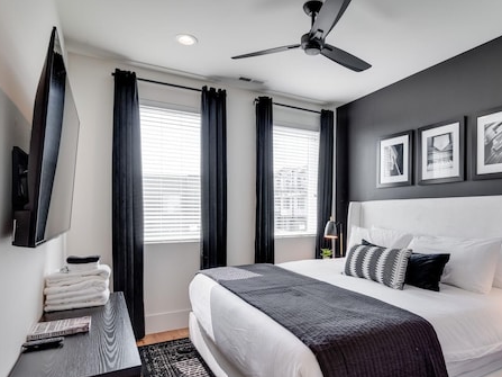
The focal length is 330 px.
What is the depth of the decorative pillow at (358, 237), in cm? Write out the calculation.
Edge pixels: (369, 229), (347, 255)
Physical size ≈ 37.0 cm
Apparent size = √((369 - 347)² + (255 - 229)²) = 34 px
Distance = focal length · physical size / apparent size = 330 · 37.0 / 34 = 359.1 cm
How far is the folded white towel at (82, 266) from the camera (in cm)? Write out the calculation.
Edge pixels: (63, 268), (99, 267)
Physical size ≈ 23.8 cm
Apparent size = √((99 - 63)² + (268 - 267)²) = 36 px
Distance = focal length · physical size / apparent size = 330 · 23.8 / 36 = 218.2 cm
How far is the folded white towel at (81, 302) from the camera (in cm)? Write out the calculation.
Edge pixels: (43, 310), (109, 296)
Physical size ≈ 41.7 cm
Apparent size = √((109 - 43)² + (310 - 296)²) = 67 px
Distance = focal length · physical size / apparent size = 330 · 41.7 / 67 = 205.4 cm
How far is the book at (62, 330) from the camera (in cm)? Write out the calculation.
Edge pixels: (26, 335), (91, 326)
Physical size ≈ 31.7 cm
Apparent size = √((91 - 26)² + (335 - 326)²) = 66 px
Distance = focal length · physical size / apparent size = 330 · 31.7 / 66 = 158.5 cm
